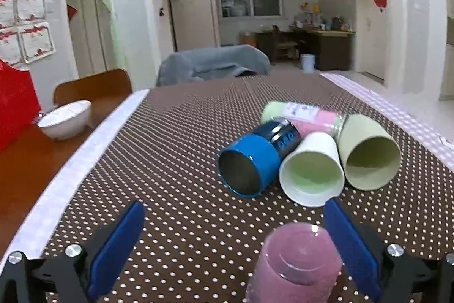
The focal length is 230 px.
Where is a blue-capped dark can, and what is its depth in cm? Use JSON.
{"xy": [248, 164], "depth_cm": 25.0}
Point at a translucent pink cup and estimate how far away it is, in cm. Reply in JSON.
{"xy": [282, 300], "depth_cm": 11.3}
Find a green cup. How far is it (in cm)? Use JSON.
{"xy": [358, 138], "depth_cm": 23.0}
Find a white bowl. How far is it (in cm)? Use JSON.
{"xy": [65, 121], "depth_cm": 43.1}
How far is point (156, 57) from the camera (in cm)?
217.8
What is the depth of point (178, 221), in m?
0.224
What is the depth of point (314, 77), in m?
0.667
